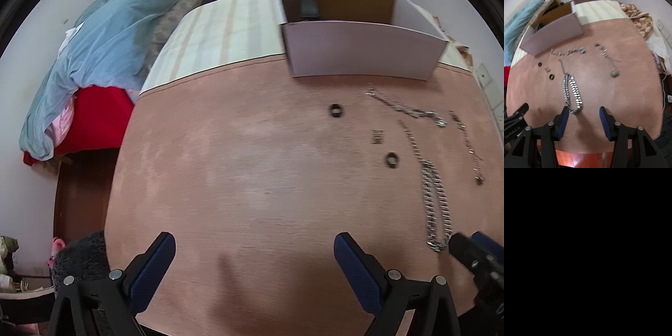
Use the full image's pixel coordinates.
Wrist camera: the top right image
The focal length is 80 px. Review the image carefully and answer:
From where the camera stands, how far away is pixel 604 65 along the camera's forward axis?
0.488ft

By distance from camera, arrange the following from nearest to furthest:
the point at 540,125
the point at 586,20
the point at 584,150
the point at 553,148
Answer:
the point at 553,148 < the point at 584,150 < the point at 540,125 < the point at 586,20

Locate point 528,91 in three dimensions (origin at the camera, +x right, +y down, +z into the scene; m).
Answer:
(-0.173, 0.019, 0.185)

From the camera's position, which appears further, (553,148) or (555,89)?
(555,89)

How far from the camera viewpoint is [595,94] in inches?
5.56

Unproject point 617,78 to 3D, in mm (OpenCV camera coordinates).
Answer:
(54, -10, 138)

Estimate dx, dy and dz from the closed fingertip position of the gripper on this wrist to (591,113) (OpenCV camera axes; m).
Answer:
(0.013, 0.010, 0.008)

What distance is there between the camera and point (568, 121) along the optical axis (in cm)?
14.1

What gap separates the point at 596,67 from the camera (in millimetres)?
151

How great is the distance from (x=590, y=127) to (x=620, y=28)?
0.790 ft

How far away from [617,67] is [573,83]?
91mm

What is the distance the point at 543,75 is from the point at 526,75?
88 millimetres

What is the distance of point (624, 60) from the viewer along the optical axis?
0.465ft

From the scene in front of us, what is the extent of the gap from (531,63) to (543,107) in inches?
6.09

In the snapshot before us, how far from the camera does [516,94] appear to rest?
20.4 cm

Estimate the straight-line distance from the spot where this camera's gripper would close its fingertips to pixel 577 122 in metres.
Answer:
0.033

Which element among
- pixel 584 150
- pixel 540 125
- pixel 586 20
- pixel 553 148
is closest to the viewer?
pixel 553 148

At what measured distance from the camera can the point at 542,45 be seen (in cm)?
17.9

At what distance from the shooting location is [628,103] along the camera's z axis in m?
0.125

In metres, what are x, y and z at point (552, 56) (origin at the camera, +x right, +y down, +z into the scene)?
(-0.093, -0.074, 0.187)

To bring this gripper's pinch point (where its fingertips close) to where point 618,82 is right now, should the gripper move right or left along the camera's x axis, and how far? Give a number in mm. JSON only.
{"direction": "right", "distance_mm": 61}

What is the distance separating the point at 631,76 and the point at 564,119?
13.2 cm

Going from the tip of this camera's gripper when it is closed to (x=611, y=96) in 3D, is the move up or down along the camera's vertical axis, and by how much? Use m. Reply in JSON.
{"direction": "up", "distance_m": 0.022}

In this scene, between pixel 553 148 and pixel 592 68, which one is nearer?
pixel 553 148

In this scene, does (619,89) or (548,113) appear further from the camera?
(548,113)

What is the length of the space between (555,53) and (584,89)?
0.125 meters

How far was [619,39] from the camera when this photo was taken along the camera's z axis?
0.154 metres
